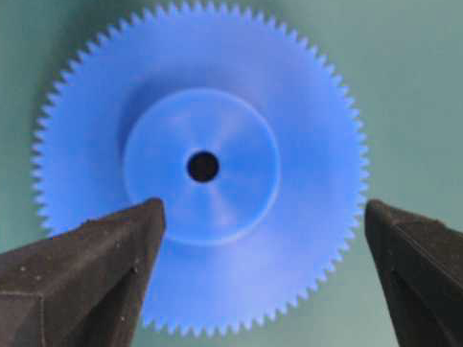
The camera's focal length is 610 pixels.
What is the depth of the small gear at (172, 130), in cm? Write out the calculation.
Real size ≈ 12.0 cm
Edges: (88, 50), (325, 277)
Size in the image = √((325 − 88)² + (277 − 50)²) = 328 px
Distance from the camera = focal length × real size ÷ size in the image = 610 × 12.0 ÷ 328 = 22.3 cm
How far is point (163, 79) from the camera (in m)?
0.226
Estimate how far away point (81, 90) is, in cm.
21.7
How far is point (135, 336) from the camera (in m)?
0.227
